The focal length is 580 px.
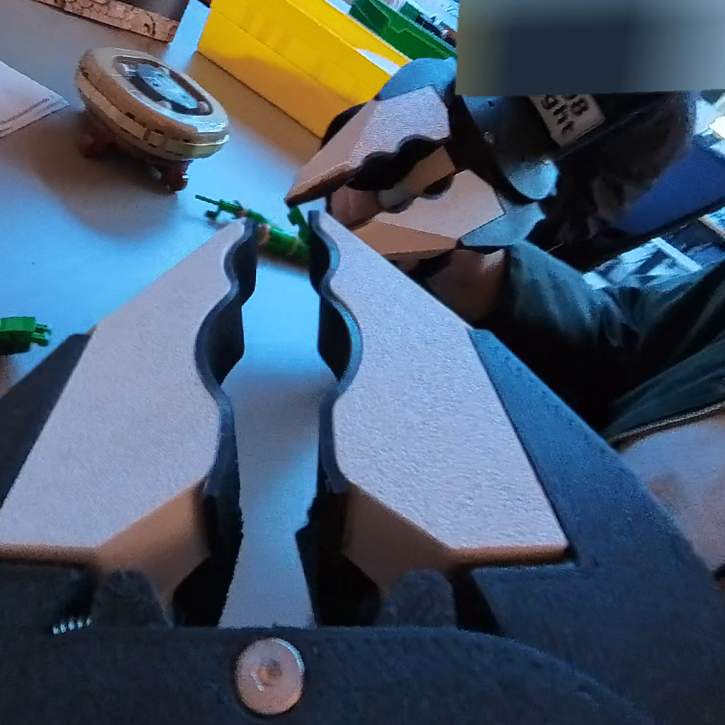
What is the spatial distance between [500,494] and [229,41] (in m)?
0.643

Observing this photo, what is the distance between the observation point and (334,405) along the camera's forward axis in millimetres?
84

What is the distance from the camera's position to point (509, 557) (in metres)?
0.070

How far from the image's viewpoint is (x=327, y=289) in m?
0.105

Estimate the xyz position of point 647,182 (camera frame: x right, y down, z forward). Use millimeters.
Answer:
(537, -357, 1149)

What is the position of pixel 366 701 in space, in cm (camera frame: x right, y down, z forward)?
(0.0, 2.8, 5.4)

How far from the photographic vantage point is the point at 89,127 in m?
0.356

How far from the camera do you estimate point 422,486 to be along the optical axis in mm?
75

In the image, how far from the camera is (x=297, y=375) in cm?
32.5

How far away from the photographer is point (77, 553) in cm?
6.4

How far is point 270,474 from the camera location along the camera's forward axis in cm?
26.7

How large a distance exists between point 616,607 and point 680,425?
13.01 inches

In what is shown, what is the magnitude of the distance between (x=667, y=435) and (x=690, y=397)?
0.090 feet

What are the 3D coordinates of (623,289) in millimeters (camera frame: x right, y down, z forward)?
(198, -62, 476)

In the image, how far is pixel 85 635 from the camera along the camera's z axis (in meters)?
0.055
